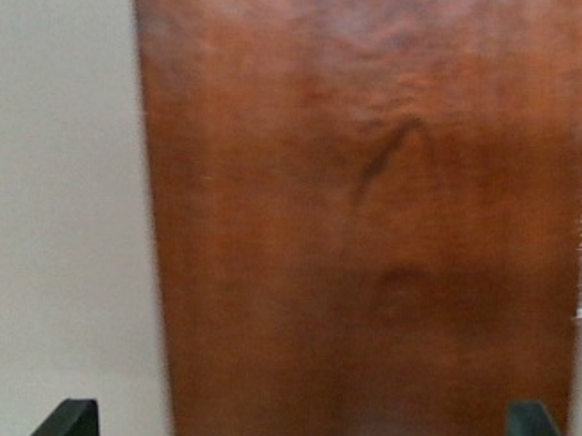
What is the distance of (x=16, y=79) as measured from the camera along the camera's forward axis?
64.1cm

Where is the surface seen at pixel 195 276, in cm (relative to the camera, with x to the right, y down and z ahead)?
(-5.7, 3.4, 43.1)

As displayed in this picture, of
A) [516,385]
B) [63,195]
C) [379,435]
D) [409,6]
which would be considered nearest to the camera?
[409,6]

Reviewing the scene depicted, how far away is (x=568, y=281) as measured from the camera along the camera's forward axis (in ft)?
1.270

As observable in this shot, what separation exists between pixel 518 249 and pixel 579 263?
1.38 inches

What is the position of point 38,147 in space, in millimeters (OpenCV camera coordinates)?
(-234, -67, 659)

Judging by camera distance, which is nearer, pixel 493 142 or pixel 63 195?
pixel 493 142

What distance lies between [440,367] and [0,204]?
0.465 meters

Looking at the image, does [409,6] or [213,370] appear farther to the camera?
[213,370]

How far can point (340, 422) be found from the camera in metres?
0.447

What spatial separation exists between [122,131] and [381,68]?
13.30 inches

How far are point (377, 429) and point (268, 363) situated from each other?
8.0cm

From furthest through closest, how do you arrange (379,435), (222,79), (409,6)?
(379,435) → (222,79) → (409,6)

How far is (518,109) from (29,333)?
560 millimetres

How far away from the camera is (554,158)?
0.365 meters

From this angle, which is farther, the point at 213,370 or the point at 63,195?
the point at 63,195

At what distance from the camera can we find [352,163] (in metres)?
0.388

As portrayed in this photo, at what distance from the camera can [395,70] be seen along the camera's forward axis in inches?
14.40

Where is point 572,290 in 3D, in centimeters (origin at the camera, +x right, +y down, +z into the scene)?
(16.1, 4.2, 38.9)

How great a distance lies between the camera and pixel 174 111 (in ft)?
1.307

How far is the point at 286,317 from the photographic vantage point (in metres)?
0.429

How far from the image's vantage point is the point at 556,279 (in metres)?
0.388

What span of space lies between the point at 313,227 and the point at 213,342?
0.101 metres
